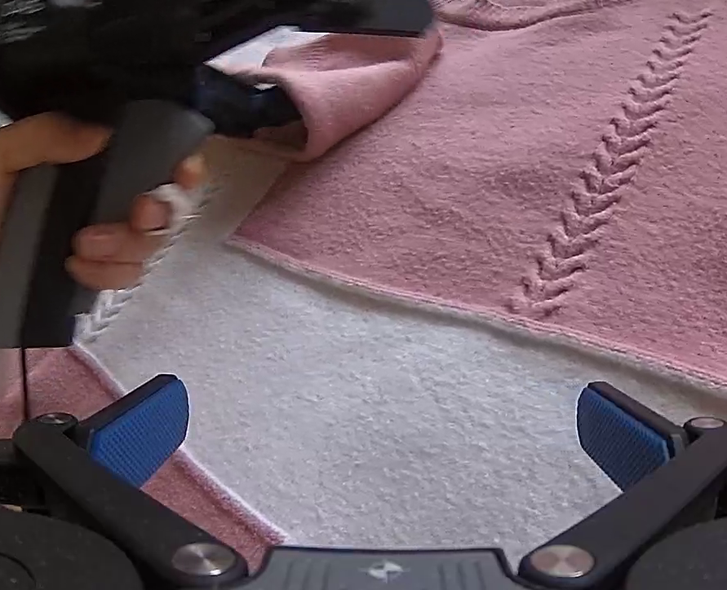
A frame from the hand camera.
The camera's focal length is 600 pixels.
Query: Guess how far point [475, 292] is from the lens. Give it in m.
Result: Approximately 0.222 m.
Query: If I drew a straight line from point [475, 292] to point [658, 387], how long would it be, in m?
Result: Around 0.079 m.
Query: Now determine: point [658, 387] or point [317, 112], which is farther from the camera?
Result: Point [317, 112], I'd say.
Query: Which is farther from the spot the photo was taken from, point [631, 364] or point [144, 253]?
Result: Point [144, 253], by depth.
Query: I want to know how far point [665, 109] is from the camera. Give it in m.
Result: About 0.225 m from the camera.
